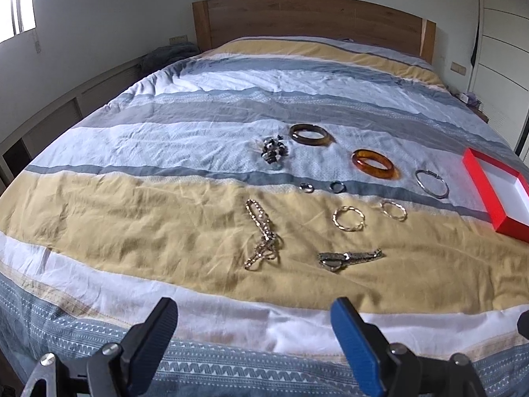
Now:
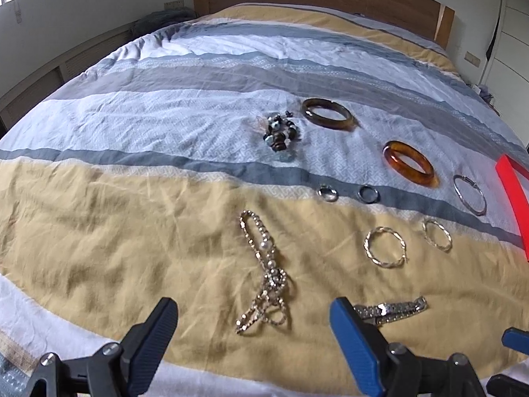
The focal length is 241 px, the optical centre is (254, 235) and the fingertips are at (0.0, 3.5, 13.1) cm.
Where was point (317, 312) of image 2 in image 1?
[297, 254]
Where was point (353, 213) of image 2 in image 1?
[324, 199]
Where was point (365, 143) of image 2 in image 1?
[337, 153]
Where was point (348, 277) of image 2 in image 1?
[320, 236]
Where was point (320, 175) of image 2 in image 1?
[301, 177]
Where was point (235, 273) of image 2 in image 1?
[243, 235]
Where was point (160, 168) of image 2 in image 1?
[189, 177]
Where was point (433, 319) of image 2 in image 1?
[389, 263]
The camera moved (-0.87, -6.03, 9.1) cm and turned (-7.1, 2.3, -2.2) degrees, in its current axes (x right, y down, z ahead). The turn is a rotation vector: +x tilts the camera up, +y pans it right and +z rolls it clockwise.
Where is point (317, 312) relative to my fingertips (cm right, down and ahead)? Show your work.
Same point in image 1: (297, 254)
Lens distortion: small
Without the rotation = (297, 254) rotated by (7.1, -2.3, 2.2) degrees = (287, 226)
Parallax in y = 226 − 312 = -86 px
Pixels from centre = 226 − 235 = -9 px
Depth = (focal length × move down − pixels from centre × move ahead) / parallax = (241 × (-6.03) − (-9) × 9.1) / (-86) = (-1453.23 − (-81.9)) / (-86) = -1371.33 / (-86) = 15.9 cm
Right of the camera ≈ 4.4 cm
Down from the camera ≈ 5.4 cm
Offset = (right, down, depth) − fingertips = (4.4, 5.4, 15.9) − (0.0, 3.5, 13.1) = (4.4, 1.9, 2.8) cm
Between the fingers? no
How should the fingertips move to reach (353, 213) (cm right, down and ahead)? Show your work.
Same point in image 1: (324, 199)
Lens distortion: small
Without the rotation = (324, 199) rotated by (7.1, -2.3, 2.2) degrees = (317, 171)
Parallax in y = 171 − 213 = -42 px
Pixels from centre = 171 − 235 = -64 px
Depth = (focal length × move down − pixels from centre × move ahead) / parallax = (241 × (-6.03) − (-64) × 9.1) / (-42) = (-1453.23 − (-582.4)) / (-42) = -870.83 / (-42) = 20.7 cm
Right of the camera ≈ 9.1 cm
Down from the camera ≈ -2.0 cm
Offset = (right, down, depth) − fingertips = (9.1, -2.0, 20.7) − (0.0, 3.5, 13.1) = (9.1, -5.5, 7.6) cm
Between the fingers? no
